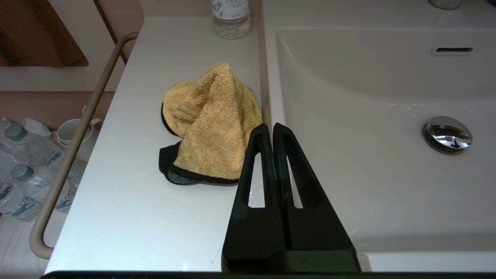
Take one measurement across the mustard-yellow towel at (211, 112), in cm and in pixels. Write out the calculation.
Real size ≈ 12.8 cm
Opposite edges: (209, 183), (214, 64)
Size in pixels = √((214 - 209)² + (183 - 64)²) = 119 px
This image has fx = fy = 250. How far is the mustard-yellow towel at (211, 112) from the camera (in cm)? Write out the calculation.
Distance = focal length × real size / size in pixels = 250 × 12.8 / 119 = 26.9 cm
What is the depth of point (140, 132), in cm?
34.2
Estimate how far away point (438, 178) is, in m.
0.362
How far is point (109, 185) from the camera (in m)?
0.295
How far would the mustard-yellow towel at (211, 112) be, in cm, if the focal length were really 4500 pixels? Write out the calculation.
Distance = focal length × real size / size in pixels = 4500 × 12.8 / 119 = 484.0 cm
